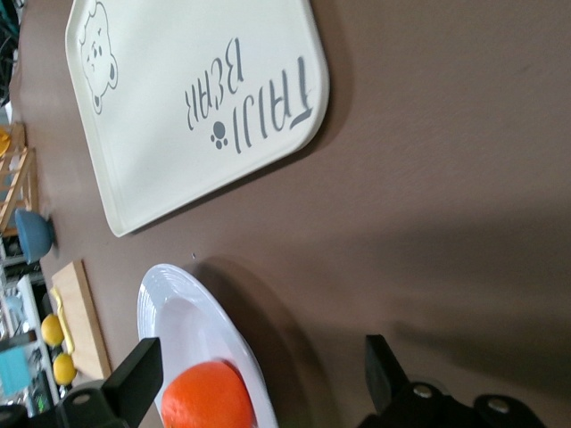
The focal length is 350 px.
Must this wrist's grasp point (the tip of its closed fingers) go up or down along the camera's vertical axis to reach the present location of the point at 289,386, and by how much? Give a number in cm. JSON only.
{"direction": "down", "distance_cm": 6.1}

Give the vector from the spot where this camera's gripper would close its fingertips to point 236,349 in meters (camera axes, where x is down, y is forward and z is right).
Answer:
(0.029, 0.064, -0.023)

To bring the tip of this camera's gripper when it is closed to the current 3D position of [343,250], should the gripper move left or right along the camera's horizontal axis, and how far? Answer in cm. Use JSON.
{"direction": "right", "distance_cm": 4.1}

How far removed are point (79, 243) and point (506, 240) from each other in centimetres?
71.2

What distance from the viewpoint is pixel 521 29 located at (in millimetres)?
114

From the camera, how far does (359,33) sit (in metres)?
0.157

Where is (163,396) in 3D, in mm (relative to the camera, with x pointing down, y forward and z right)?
(138, 262, -95)

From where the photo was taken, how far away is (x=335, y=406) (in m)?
0.211

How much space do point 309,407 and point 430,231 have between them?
15.4 cm

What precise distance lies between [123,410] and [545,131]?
0.169m

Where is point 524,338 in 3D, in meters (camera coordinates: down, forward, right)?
(0.046, 0.129, 0.089)

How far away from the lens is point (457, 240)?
0.141 m

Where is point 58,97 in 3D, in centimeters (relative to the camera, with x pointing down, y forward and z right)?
(-19.8, 57.5, -38.6)

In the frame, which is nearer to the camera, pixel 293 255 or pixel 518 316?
pixel 518 316

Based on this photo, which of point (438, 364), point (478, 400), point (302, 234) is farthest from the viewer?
point (302, 234)

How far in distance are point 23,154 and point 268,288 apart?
878mm

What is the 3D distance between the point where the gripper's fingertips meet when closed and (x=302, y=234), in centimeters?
6.7

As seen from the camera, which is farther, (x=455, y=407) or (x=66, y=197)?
(x=66, y=197)

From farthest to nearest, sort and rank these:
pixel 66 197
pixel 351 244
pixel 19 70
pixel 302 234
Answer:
pixel 19 70, pixel 66 197, pixel 302 234, pixel 351 244

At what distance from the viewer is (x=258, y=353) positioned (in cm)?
26.4

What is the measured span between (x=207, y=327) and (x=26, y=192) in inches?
34.67

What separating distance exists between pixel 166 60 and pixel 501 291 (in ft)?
0.921

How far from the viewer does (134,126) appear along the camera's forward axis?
349 millimetres

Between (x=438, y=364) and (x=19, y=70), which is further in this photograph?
(x=19, y=70)

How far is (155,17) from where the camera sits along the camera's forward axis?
0.280 metres

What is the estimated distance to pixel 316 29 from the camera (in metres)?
0.171

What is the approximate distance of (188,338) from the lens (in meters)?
0.321
